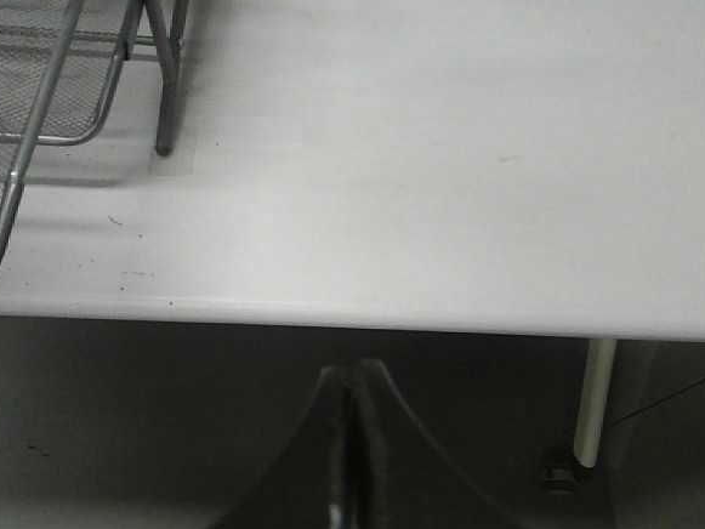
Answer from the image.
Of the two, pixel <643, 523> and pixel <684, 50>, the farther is pixel <643, 523>.
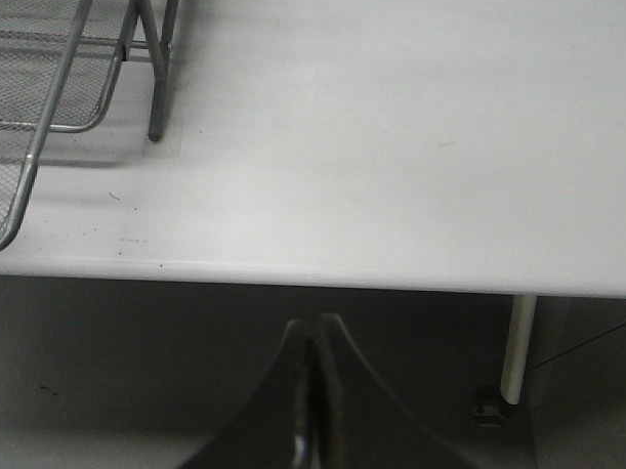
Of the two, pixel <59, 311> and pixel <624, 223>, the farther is pixel <59, 311>.
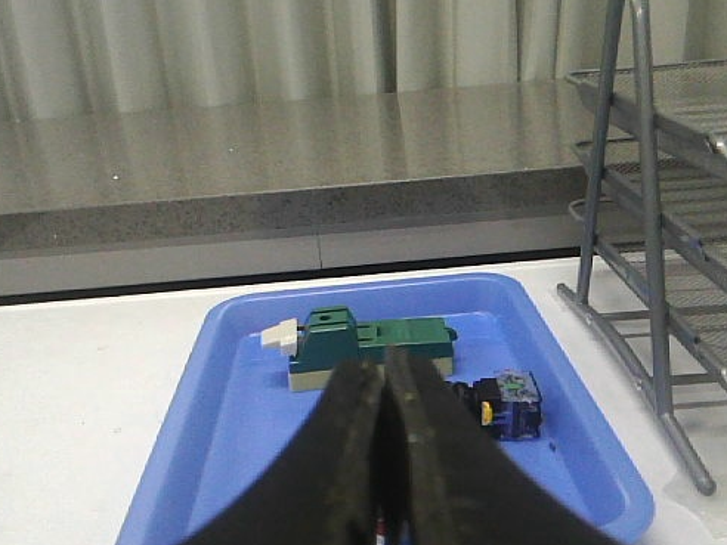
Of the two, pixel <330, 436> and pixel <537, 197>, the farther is pixel <537, 197>.
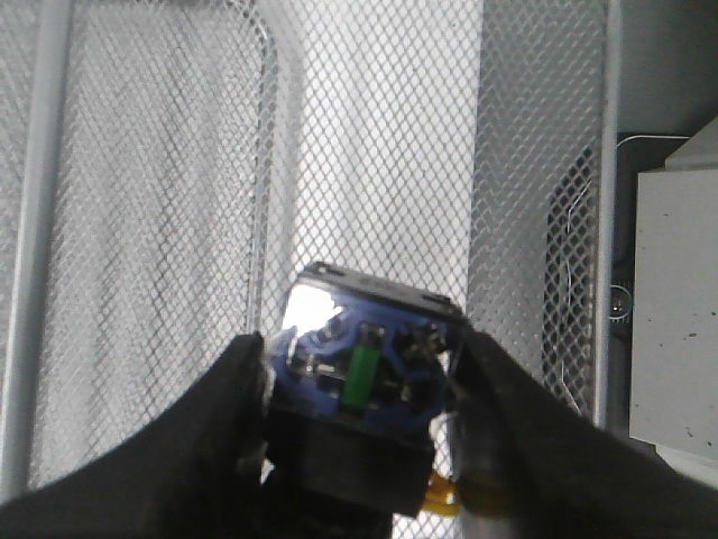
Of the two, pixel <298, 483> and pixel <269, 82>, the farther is pixel <269, 82>.
